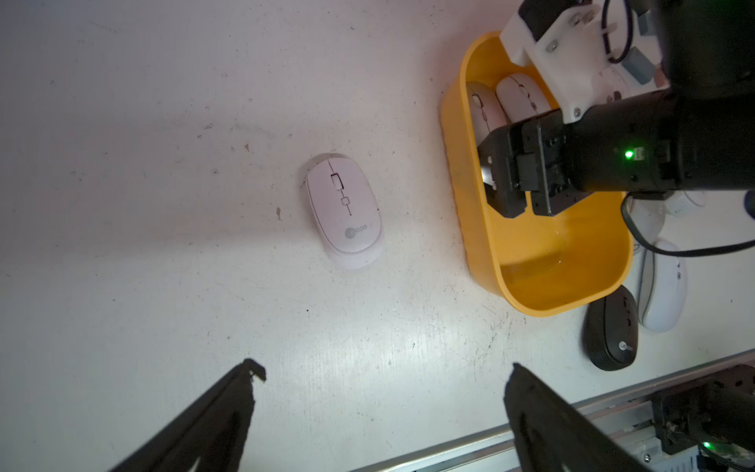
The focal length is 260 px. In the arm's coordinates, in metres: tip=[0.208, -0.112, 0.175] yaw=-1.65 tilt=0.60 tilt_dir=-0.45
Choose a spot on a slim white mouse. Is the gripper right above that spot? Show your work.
Slim white mouse: pixel (342, 197)
Going straight down, the gripper lands at: (335, 303)
Offset right in the picture ≈ 0.002 m
Offset up in the picture ≈ 0.091 m
Picture right, in the arm's axes = (cos(yaw), sin(yaw)) = (cos(-1.65), sin(-1.65)) = (-0.079, -0.997)
Picture up, in the arm's axes = (-sin(yaw), cos(yaw)) = (0.997, -0.079)
Move = offset right * picture right + offset up * picture up = 0.002 * (-0.079, -0.997) + 0.091 * (0.997, -0.079) = (0.091, -0.009) m
Target = tip + move = (0.208, -0.112) + (0.091, -0.009) = (0.299, -0.121) m
Distance to move = sqrt(0.091^2 + (-0.009)^2) = 0.091 m
Lined up (within 0.02 m)? 0.091 >= 0.02, so no
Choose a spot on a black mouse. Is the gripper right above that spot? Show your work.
Black mouse: pixel (609, 336)
Going straight down, the gripper lands at: (335, 303)
Offset right in the picture ≈ 0.311 m
Offset up in the picture ≈ -0.044 m
Picture right, in the arm's axes = (cos(yaw), sin(yaw)) = (cos(-1.65), sin(-1.65)) = (-0.079, -0.997)
Picture up, in the arm's axes = (-sin(yaw), cos(yaw)) = (0.997, -0.079)
Move = offset right * picture right + offset up * picture up = 0.311 * (-0.079, -0.997) + (-0.044) * (0.997, -0.079) = (-0.068, -0.307) m
Target = tip + move = (0.208, -0.112) + (-0.068, -0.307) = (0.140, -0.419) m
Distance to move = sqrt((-0.068)^2 + (-0.307)^2) = 0.314 m
Lined up (within 0.02 m)? 0.314 >= 0.02, so no
